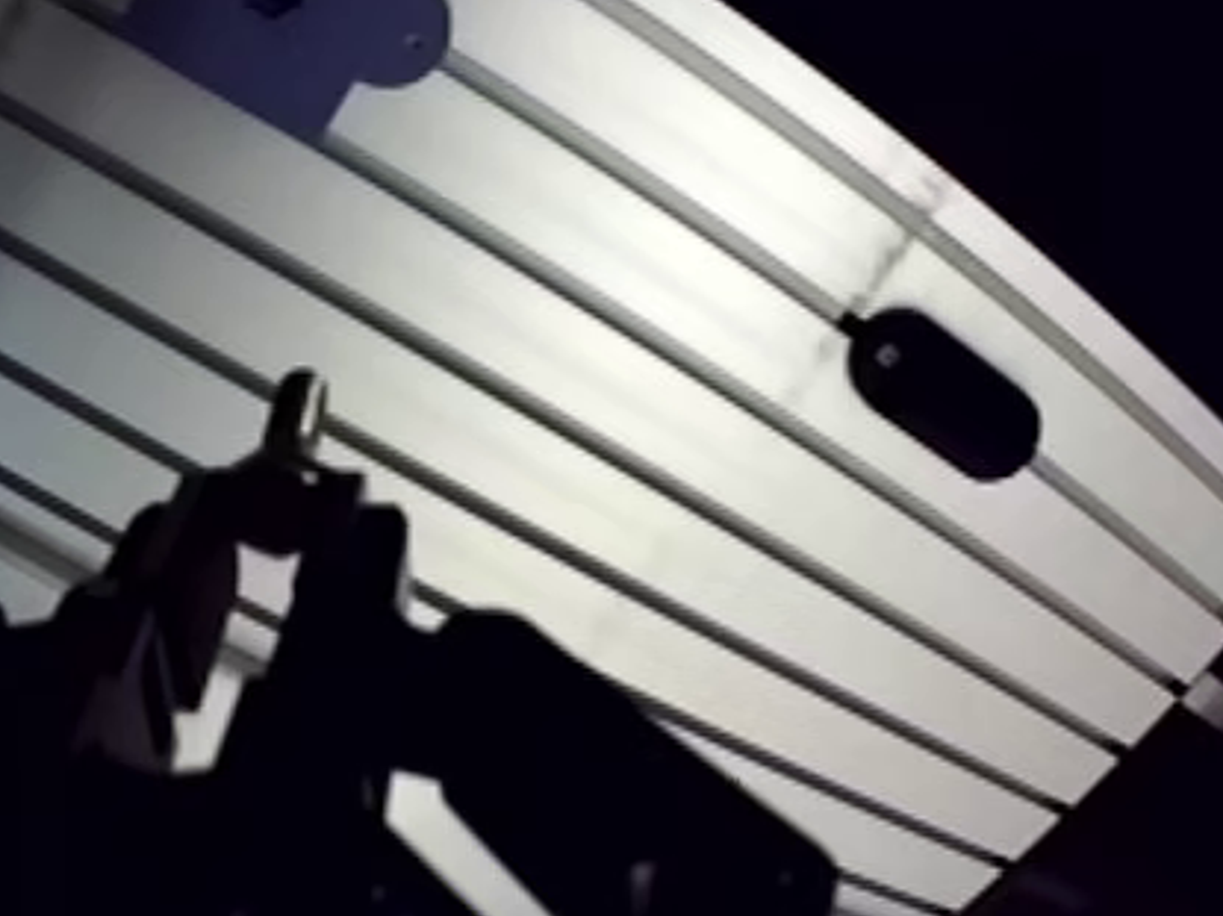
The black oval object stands 3.2 cm high.
